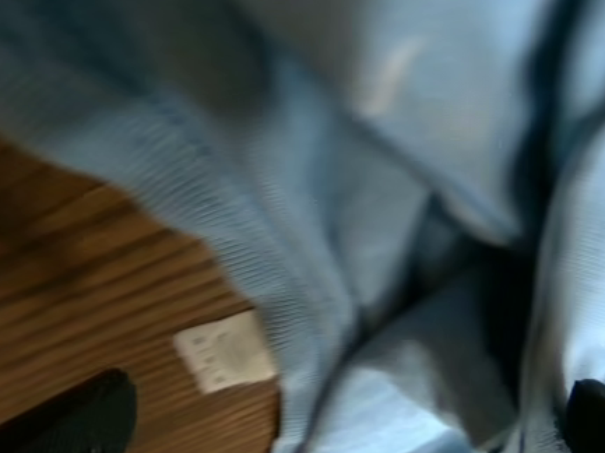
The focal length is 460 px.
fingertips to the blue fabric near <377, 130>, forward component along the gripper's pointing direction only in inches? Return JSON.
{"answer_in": 0.8}
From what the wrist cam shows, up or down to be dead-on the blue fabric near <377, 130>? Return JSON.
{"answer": "up"}
